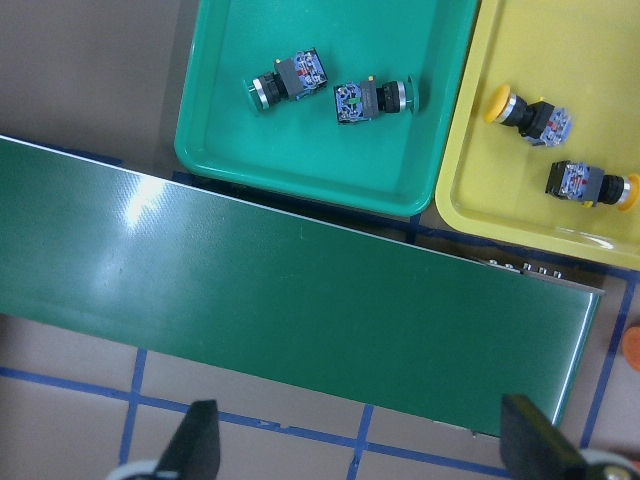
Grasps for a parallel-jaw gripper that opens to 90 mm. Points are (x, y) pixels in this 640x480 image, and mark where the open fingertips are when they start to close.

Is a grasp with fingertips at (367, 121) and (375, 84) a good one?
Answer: No

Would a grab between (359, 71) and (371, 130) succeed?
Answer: Yes

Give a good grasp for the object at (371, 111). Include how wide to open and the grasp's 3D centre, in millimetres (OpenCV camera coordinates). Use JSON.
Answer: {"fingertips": [[369, 68], [377, 130]], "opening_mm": 60, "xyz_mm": [50, -137, 455]}

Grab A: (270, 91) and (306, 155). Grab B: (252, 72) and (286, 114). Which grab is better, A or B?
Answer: B

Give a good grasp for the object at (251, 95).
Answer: [[273, 56], [295, 113]]

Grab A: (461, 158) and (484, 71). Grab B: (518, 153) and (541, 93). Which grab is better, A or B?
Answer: B

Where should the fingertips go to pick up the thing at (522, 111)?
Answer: [[512, 147], [534, 93]]

